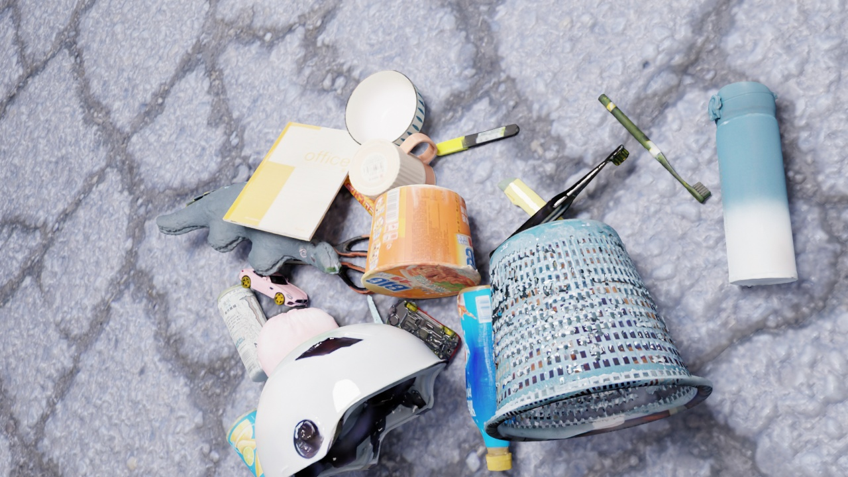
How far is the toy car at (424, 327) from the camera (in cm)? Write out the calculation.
Opposite edges: (391, 307), (456, 351)
Actual size across the line of sight ~ 10.6 cm
Size in the image = sqrt((456 - 391)**2 + (351 - 307)**2) = 78 px
Focal length ~ 610 px
Distance = focal length * actual size / size in the image = 610 * 10.6 / 78 = 82.9 cm
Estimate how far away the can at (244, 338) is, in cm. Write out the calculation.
Opposite edges: (225, 289), (266, 379)
Actual size across the line of sight ~ 15.0 cm
Size in the image = sqrt((266 - 225)**2 + (379 - 289)**2) = 99 px
Distance = focal length * actual size / size in the image = 610 * 15.0 / 99 = 92.4 cm
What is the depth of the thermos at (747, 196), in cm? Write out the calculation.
Opposite edges: (740, 81), (764, 284)
Actual size across the line of sight ~ 22.1 cm
Size in the image = sqrt((764 - 740)**2 + (284 - 81)**2) = 204 px
Distance = focal length * actual size / size in the image = 610 * 22.1 / 204 = 66.1 cm
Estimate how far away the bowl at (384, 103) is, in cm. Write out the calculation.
Opposite edges: (345, 110), (425, 110)
Actual size across the line of sight ~ 11.6 cm
Size in the image = 425 - 345 = 80 px
Distance = focal length * actual size / size in the image = 610 * 11.6 / 80 = 88.5 cm
